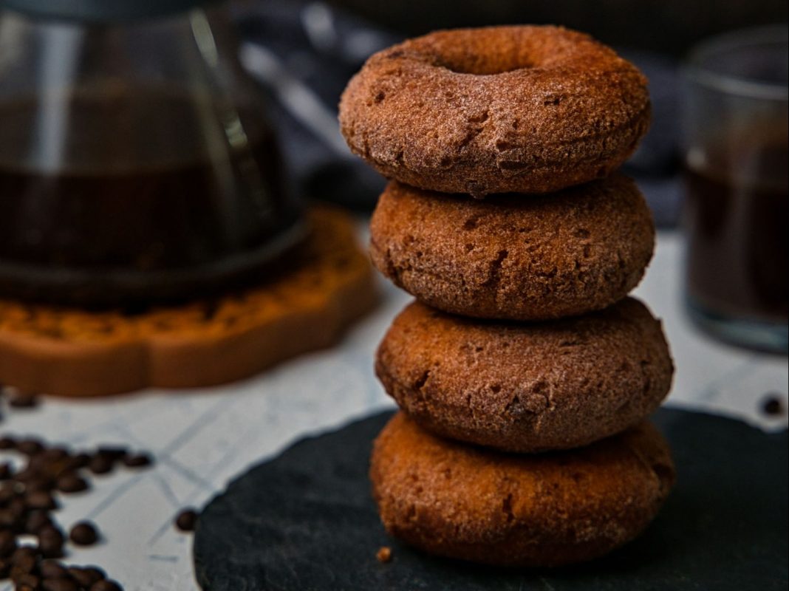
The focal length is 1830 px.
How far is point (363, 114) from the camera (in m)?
0.473
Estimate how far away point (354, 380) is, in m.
0.648
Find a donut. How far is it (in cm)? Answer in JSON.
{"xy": [496, 111], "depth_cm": 45.5}
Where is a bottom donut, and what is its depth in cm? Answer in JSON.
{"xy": [517, 495], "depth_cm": 48.2}
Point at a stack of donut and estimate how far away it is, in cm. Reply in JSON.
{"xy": [513, 294], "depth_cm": 46.8}
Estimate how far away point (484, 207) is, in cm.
47.3
